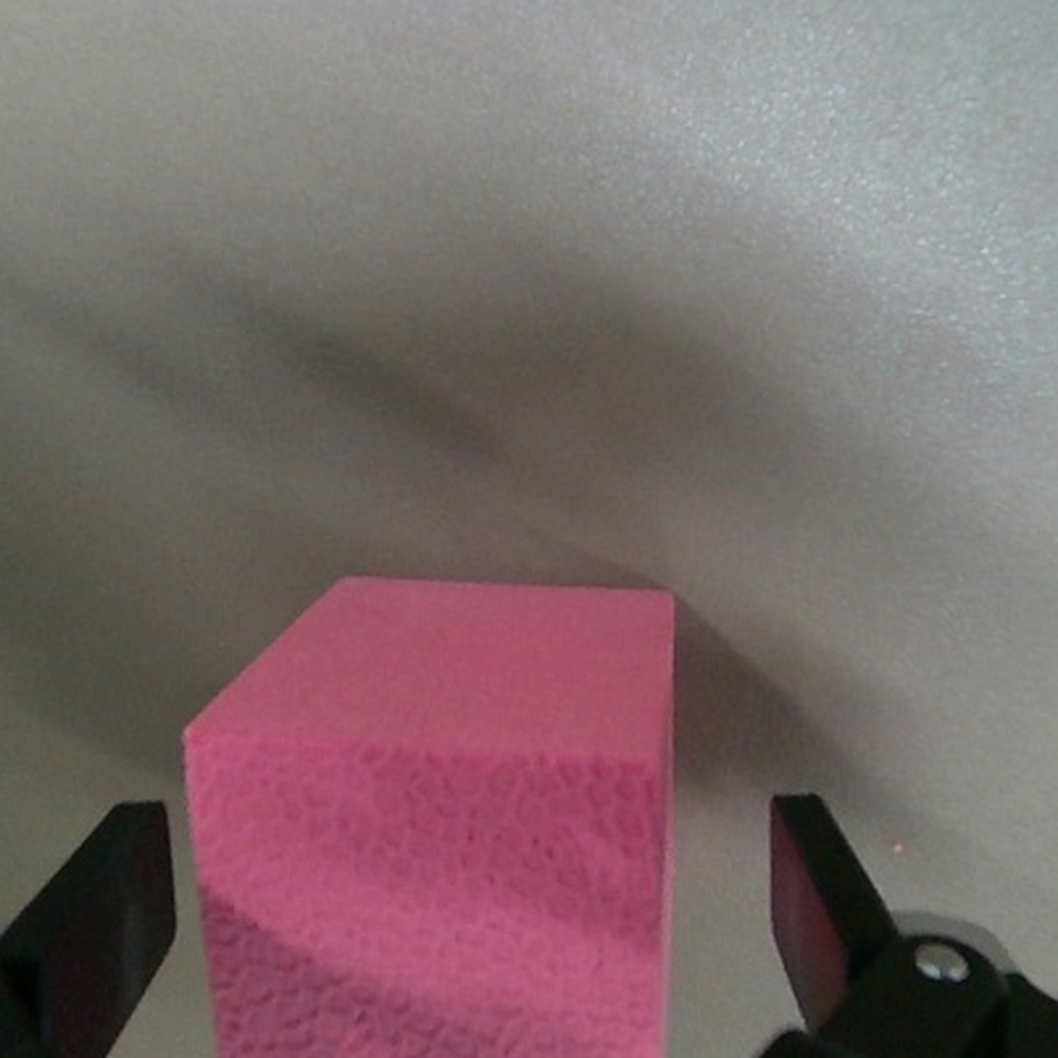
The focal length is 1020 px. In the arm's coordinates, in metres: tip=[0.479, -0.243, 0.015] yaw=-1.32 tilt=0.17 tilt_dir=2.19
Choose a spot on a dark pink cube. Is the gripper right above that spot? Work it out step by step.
Dark pink cube: pixel (443, 825)
Where the gripper would land: (473, 814)
Gap right in the image ≈ 0.005 m (as if seen from straight overhead; perspective puts the point's pixel left of the landing spot)
Gap up in the image ≈ 0.021 m
Image right, in the arm's axes = (cos(yaw), sin(yaw)) = (cos(-1.32), sin(-1.32)) = (0.248, -0.969)
Image up, in the arm's axes = (-sin(yaw), cos(yaw)) = (0.969, 0.248)
Move = gap right * image right + gap up * image up = 0.005 * (0.248, -0.969) + 0.021 * (0.969, 0.248) = (0.022, 0.000) m
Goal = tip + move = (0.479, -0.243) + (0.022, 0.000) = (0.501, -0.243) m
Length of the move = sqrt(0.022^2 + 0.000^2) = 0.022 m
Lined up (within 0.02 m)? 0.022 >= 0.02, so no
